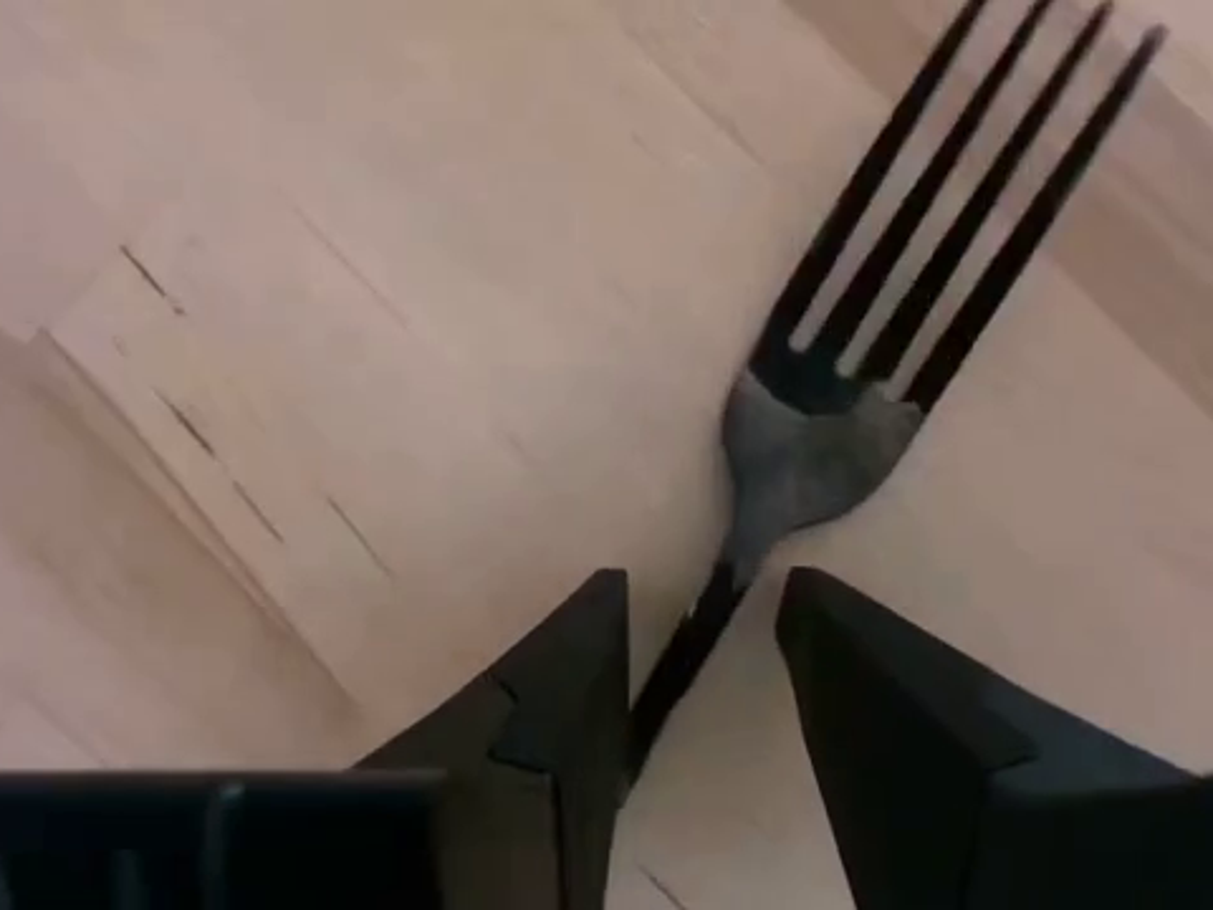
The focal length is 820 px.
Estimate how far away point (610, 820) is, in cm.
8.7
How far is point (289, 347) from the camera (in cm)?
10.4
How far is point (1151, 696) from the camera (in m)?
0.099
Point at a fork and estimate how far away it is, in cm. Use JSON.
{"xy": [820, 425], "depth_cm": 10.0}
